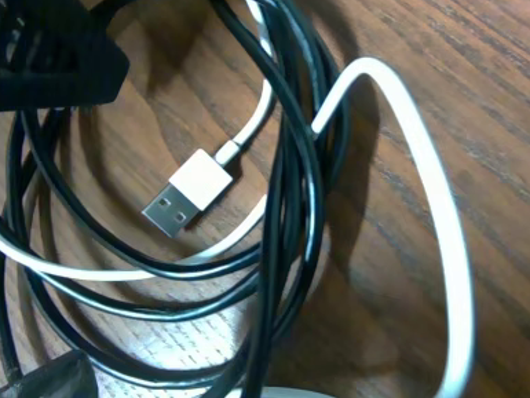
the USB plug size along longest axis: 0.03 meters.
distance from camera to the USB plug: 0.14 meters.
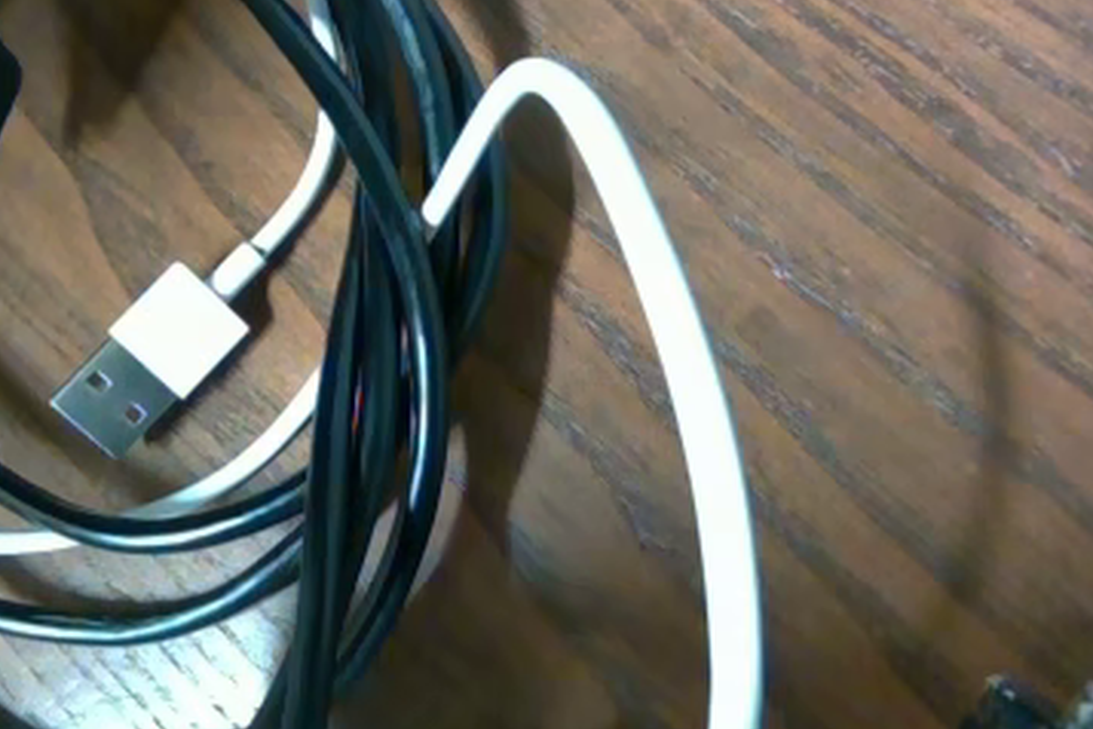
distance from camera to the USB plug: 0.14 meters.
